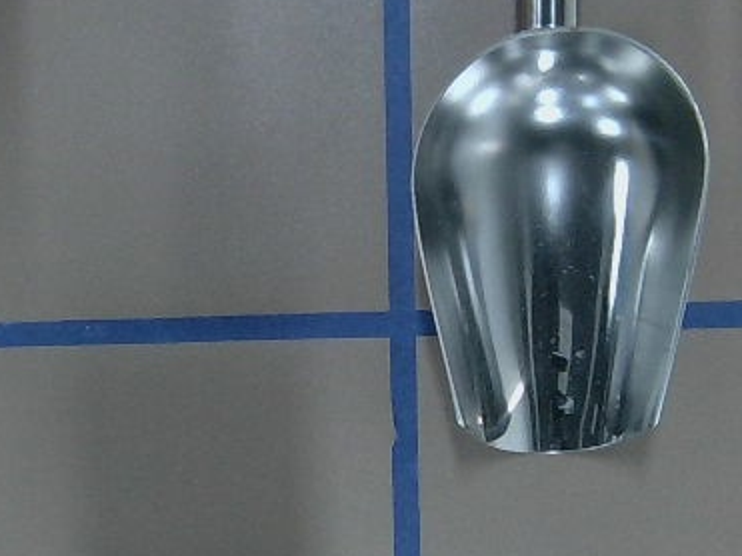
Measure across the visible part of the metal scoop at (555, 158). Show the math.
Physical size ≈ 9.5 cm
Endpoints: (415, 158), (707, 158)
Size in pixels = 707 − 415 = 292 px
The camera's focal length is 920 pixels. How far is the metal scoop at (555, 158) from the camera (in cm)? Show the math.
Distance = focal length × physical size / size in pixels = 920 × 9.5 / 292 = 29.9 cm
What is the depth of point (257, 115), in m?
0.361
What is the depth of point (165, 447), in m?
0.360
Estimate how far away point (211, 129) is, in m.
0.362
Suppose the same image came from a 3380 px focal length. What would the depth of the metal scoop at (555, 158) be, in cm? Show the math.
Distance = focal length × physical size / size in pixels = 3380 × 9.5 / 292 = 110.0 cm
